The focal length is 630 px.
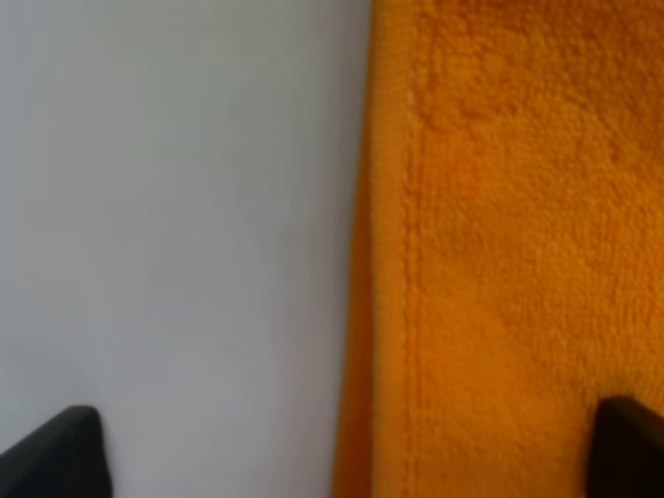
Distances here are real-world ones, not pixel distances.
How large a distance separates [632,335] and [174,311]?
0.084m

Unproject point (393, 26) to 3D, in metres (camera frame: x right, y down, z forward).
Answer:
(0.009, -0.034, 0.095)

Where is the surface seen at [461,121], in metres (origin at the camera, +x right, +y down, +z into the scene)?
(0.020, -0.021, 0.102)

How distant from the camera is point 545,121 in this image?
103 mm

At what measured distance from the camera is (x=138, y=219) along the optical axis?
0.110 m

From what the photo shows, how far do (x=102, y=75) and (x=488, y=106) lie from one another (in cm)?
6.1

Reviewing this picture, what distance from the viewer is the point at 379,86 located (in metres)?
0.098

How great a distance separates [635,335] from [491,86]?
5.4 centimetres

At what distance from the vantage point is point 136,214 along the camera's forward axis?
109 millimetres

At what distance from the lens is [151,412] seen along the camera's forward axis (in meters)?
0.126

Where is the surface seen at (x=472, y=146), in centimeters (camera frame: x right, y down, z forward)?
(2.3, -1.7, 10.4)

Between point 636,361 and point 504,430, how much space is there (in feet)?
0.089

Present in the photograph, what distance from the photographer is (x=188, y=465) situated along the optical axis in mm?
130

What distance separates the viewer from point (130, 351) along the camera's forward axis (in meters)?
0.120

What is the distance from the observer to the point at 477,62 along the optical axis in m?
0.099

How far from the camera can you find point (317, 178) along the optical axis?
0.351 ft

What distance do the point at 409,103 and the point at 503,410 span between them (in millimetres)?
60

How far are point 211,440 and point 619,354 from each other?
8.0 cm
